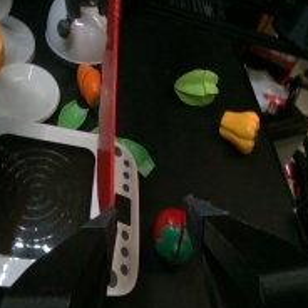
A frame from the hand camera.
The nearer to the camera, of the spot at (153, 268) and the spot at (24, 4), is the spot at (153, 268).
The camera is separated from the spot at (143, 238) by 29.4cm.
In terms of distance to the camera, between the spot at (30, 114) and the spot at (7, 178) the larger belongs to the spot at (30, 114).
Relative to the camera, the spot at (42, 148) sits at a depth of 28.0cm.
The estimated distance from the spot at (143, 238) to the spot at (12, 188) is 14.1cm.
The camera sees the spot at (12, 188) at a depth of 24.7cm.
